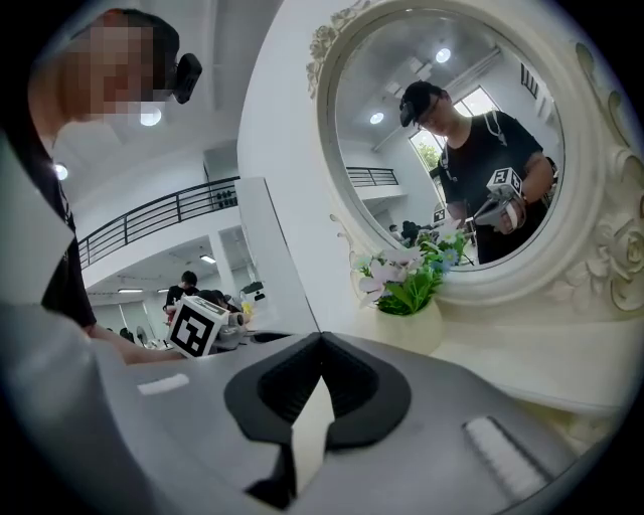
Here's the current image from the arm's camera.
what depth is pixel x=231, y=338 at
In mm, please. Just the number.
171
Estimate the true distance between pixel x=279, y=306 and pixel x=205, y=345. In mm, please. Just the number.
1037
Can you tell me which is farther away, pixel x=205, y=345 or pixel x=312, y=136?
pixel x=312, y=136
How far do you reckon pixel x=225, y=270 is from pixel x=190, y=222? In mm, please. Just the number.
1377
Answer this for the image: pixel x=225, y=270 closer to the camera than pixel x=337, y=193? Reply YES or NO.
NO
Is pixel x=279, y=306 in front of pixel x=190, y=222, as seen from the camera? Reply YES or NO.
YES
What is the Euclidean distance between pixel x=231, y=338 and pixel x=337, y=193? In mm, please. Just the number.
390
